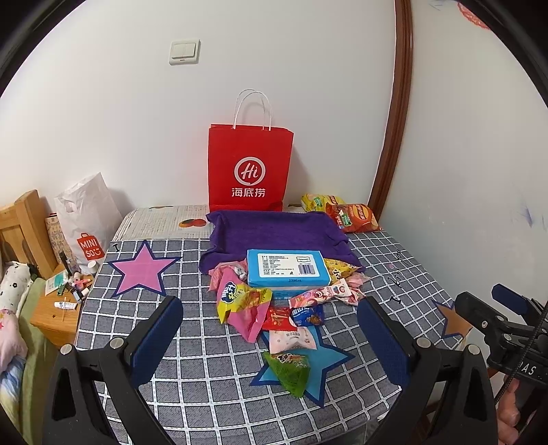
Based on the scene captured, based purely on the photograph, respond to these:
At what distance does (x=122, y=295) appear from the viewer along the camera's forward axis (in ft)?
1.11

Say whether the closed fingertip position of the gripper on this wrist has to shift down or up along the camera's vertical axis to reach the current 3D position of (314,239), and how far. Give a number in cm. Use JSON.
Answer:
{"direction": "up", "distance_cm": 3.0}

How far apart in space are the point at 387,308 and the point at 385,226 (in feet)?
1.87

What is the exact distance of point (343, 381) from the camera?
26.3 centimetres

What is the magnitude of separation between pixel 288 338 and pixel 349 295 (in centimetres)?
15.6

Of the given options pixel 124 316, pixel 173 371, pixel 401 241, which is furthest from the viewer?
pixel 401 241

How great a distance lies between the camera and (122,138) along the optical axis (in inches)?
19.29

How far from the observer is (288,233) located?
60.1cm

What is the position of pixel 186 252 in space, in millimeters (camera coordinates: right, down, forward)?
(-202, 36, 482)

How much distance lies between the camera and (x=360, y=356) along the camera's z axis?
301 millimetres

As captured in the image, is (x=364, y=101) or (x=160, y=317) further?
(x=364, y=101)

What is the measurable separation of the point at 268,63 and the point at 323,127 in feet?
0.98

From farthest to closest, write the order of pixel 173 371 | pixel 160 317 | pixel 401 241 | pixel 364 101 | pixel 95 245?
pixel 401 241, pixel 364 101, pixel 95 245, pixel 173 371, pixel 160 317

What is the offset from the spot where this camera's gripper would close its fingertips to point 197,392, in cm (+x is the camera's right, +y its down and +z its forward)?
(-10.3, 18.6, 9.5)

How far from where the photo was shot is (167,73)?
1.383 ft

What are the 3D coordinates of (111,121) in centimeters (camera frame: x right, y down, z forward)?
(-50.0, -36.6, 44.4)

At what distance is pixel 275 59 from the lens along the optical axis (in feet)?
1.57

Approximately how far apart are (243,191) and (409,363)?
0.58m

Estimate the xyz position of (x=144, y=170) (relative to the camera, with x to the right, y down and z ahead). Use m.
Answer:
(-0.413, -0.220, 0.575)

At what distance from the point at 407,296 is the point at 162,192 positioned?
79.6 centimetres

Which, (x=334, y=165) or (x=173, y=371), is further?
(x=334, y=165)

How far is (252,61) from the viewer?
0.47 meters

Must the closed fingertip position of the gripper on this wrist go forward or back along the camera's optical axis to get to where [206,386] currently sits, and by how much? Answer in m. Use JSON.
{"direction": "forward", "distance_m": 0.107}

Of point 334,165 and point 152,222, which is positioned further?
point 334,165

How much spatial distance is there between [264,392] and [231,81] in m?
0.74

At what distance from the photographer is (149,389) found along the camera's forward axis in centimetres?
20.8

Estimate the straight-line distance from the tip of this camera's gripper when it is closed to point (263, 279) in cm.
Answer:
24.4
